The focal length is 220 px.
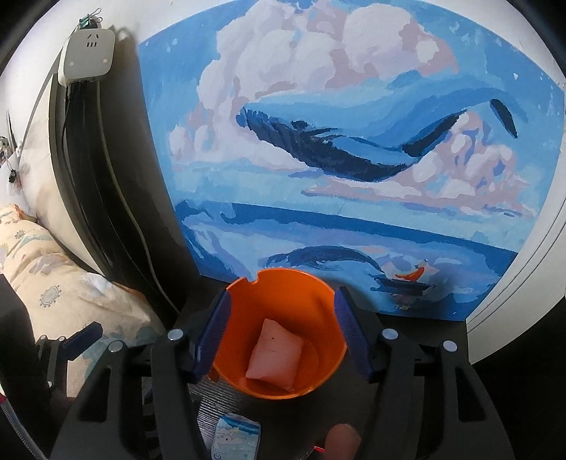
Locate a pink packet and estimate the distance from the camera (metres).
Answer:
(276, 354), 0.228 metres

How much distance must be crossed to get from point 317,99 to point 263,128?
57 mm

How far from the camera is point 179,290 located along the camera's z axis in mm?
465

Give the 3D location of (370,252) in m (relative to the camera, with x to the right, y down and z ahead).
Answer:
(0.100, 0.015, 0.238)

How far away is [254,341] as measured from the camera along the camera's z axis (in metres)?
0.26

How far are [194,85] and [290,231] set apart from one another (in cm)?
19.6

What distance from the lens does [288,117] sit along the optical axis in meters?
0.17

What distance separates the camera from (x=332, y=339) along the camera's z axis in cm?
20.2

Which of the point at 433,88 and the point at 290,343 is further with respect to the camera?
the point at 290,343

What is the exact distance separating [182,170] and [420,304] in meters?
0.38

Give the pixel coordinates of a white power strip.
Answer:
(88, 57)

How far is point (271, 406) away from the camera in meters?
0.23

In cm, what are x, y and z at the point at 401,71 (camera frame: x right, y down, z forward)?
(9.2, -13.1, 11.3)

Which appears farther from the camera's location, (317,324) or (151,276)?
(151,276)

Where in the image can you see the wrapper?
(235, 437)

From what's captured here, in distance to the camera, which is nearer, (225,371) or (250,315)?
(225,371)

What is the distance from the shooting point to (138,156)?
29.2cm

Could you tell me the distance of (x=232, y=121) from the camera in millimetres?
185

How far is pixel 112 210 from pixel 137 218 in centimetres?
9.0

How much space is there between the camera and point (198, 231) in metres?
0.31
